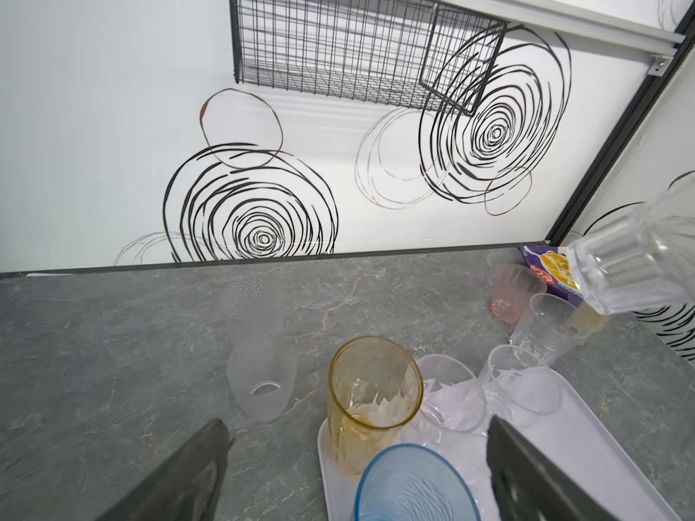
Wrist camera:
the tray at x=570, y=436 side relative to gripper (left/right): right
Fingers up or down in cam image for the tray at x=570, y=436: down
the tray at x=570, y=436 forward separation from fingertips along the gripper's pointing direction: 187 millimeters
